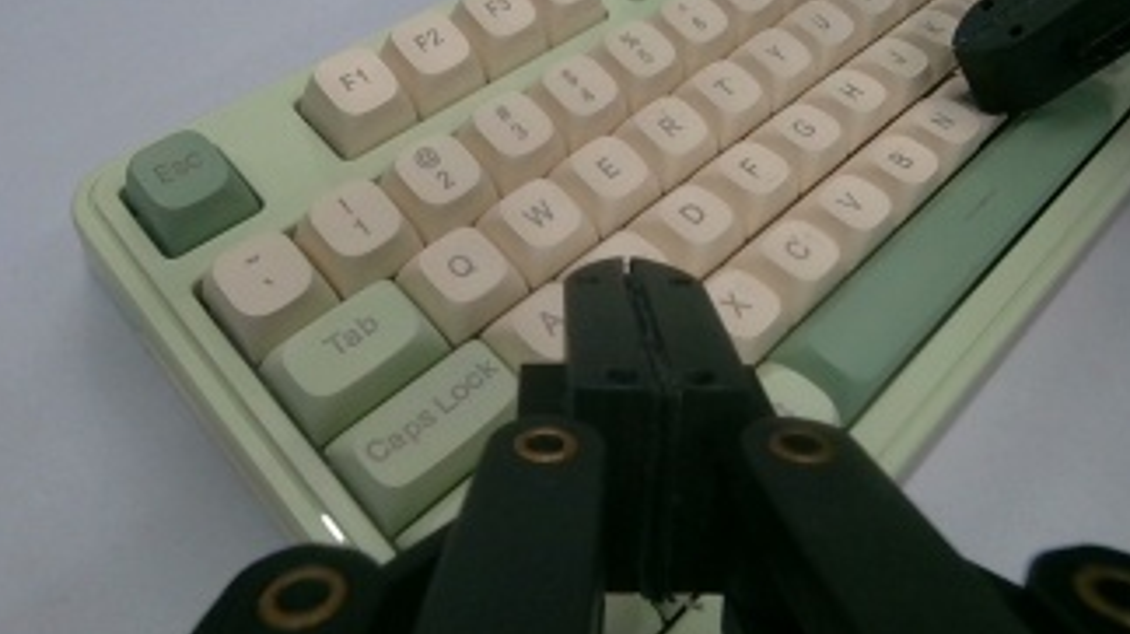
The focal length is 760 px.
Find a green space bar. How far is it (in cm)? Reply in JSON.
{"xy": [851, 345], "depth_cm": 13.8}
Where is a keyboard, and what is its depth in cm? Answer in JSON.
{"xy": [676, 99], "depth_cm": 16.6}
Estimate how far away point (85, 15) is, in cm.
21.6
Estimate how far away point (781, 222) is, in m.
0.154
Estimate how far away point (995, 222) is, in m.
0.157
